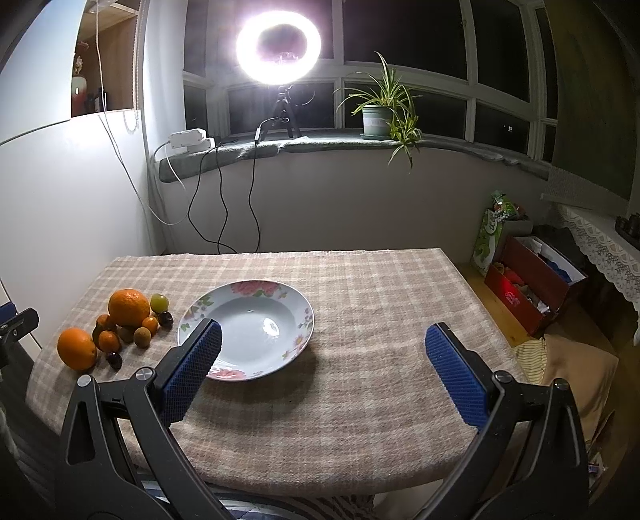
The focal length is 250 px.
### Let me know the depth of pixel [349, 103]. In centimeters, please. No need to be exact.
122 cm

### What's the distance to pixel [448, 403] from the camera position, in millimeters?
205 mm

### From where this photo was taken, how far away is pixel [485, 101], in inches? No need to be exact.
45 in

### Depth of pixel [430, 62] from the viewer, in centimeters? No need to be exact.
109 cm

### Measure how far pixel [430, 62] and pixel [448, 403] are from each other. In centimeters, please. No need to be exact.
172 cm

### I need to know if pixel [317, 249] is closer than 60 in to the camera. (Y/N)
Y

